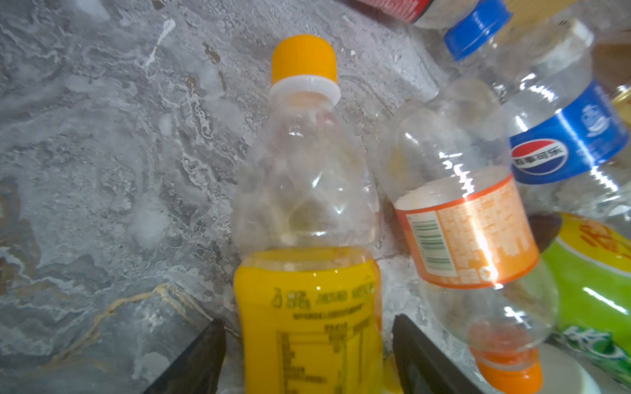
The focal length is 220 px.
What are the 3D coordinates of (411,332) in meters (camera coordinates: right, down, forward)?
(0.037, 0.044, 0.081)

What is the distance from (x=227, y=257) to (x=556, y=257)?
183 millimetres

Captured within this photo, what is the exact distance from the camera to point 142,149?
0.367 ft

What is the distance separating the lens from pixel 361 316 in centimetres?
7.2

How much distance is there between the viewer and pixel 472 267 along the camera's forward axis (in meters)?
0.103

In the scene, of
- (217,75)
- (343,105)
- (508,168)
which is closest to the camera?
(508,168)

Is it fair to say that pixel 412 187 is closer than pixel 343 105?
Yes

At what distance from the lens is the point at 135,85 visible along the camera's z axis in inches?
4.42

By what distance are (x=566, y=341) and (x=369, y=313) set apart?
0.159 m

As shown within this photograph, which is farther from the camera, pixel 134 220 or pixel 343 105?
pixel 343 105

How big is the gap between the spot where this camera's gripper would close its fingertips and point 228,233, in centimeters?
6.2

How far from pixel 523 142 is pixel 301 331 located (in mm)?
171

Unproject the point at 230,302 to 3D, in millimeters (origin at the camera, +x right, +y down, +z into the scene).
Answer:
(-42, 50, 120)

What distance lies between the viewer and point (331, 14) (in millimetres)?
146

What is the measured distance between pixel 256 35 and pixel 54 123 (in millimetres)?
108

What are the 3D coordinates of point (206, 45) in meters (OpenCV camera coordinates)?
(-0.057, -0.081, 0.123)

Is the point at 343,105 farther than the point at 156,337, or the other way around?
the point at 343,105

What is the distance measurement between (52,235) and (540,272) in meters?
0.226

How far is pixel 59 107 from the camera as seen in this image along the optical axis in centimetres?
10.3

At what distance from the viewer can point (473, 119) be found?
103mm

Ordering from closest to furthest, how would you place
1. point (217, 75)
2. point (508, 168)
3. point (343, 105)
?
point (508, 168) < point (217, 75) < point (343, 105)

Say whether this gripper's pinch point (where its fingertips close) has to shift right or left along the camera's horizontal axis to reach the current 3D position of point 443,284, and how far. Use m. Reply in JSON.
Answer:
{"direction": "right", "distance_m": 0.070}

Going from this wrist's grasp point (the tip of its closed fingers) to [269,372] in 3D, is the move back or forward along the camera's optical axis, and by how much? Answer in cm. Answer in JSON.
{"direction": "back", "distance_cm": 2.4}

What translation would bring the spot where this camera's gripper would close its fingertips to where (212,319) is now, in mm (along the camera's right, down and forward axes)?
(-50, 7, 23)

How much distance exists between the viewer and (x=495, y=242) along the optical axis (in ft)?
0.326

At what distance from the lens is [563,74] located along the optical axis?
12.5 cm

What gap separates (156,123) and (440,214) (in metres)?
0.147
